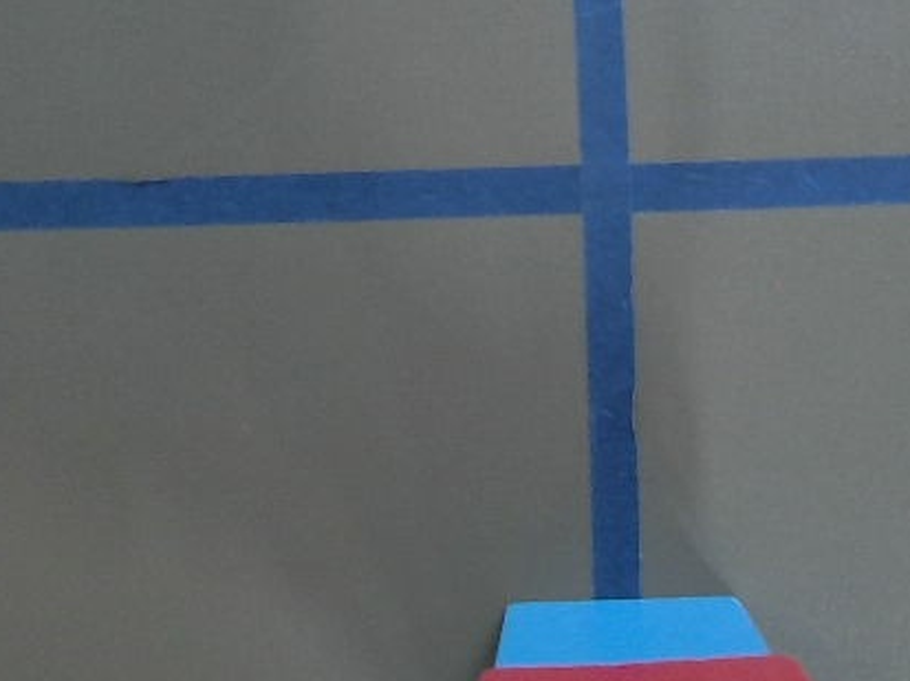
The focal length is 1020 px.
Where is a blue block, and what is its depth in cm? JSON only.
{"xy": [648, 629], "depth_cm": 19.3}
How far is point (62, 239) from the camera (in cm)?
21.2
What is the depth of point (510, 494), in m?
0.213
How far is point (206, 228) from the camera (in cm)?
21.2
